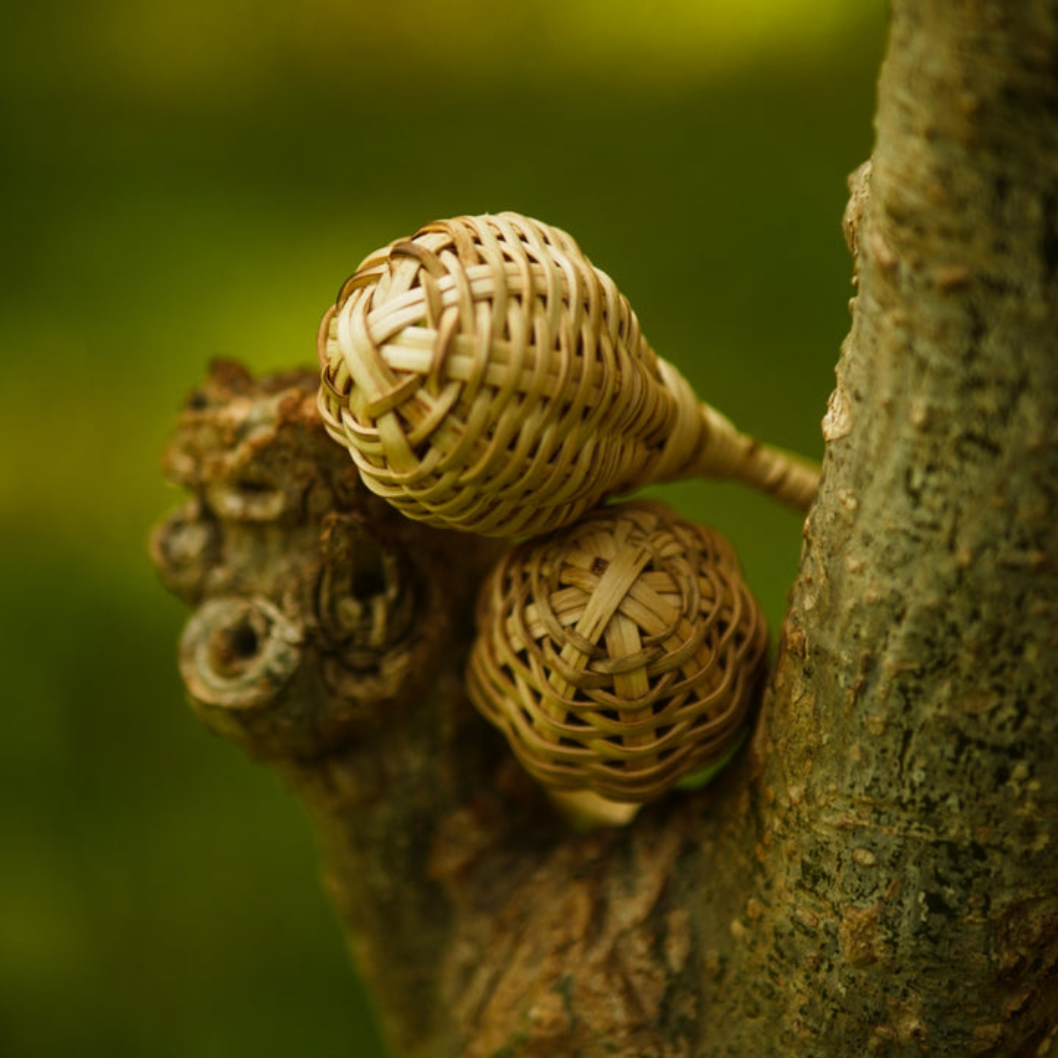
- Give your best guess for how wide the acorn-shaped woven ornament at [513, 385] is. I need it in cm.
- 5.4 cm
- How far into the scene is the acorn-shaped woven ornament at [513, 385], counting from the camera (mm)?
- 303 mm
